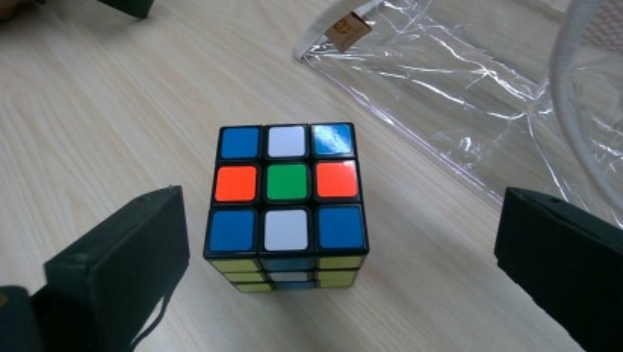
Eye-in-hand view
Question: Find the distance between the scrambled puzzle cube at pixel (286, 194) and the camera. (Unit: mm)
Answer: I'd estimate 120 mm.

Question: Find the distance between the spot at (507, 82) and the camera. (Unit: mm)
Answer: I'd estimate 226 mm.

Question: Find the distance between the spot at (50, 247) and the camera. (Unit: mm)
Answer: I'd estimate 169 mm.

Question: Find the distance between the spot at (492, 80) and the camera. (Unit: mm)
Answer: I'd estimate 226 mm.

